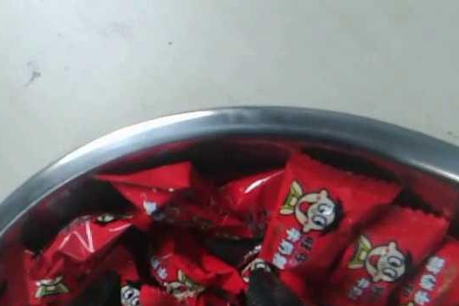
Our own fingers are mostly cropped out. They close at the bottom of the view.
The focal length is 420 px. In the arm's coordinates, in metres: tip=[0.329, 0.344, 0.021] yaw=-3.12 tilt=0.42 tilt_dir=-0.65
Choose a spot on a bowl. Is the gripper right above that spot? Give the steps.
Bowl: at (235, 139)
Where the gripper would land: (197, 287)
Error right in the image ≈ 0.012 m
Error up in the image ≈ 0.046 m
Image right, in the arm's axes = (cos(yaw), sin(yaw)) = (cos(-3.12), sin(-3.12)) = (-1.000, -0.022)
Image up, in the arm's axes = (-sin(yaw), cos(yaw)) = (0.022, -1.000)
Move = error right × image right + error up × image up = 0.012 × (-1.000, -0.022) + 0.046 × (0.022, -1.000) = (-0.011, -0.046) m
Goal = tip + move = (0.329, 0.344) + (-0.011, -0.046) = (0.318, 0.298) m
Distance to move = √((-0.011)² + (-0.046)²) = 0.047 m
Lined up (within 0.02 m)? 0.047 ≥ 0.02, so no
